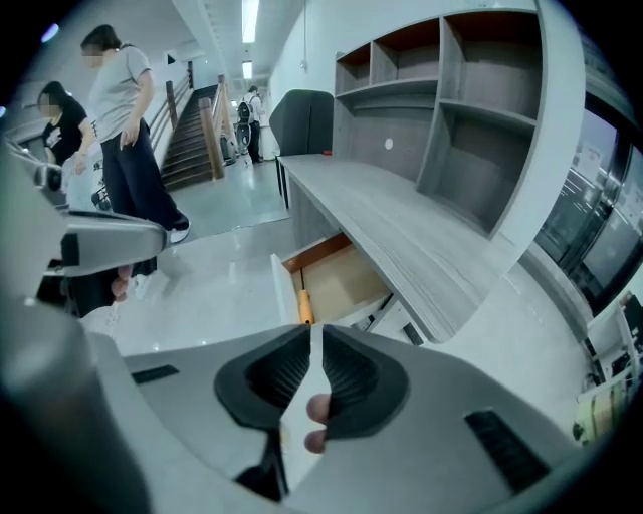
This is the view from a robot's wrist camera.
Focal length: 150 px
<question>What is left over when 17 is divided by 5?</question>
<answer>2</answer>
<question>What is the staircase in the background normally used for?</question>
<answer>Walking between floors</answer>
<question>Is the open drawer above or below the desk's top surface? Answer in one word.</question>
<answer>Below</answer>
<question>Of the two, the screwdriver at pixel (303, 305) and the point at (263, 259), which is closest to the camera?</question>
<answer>The screwdriver at pixel (303, 305) sits closer.</answer>
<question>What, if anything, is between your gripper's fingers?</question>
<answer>A thin whitish strip-like object</answer>
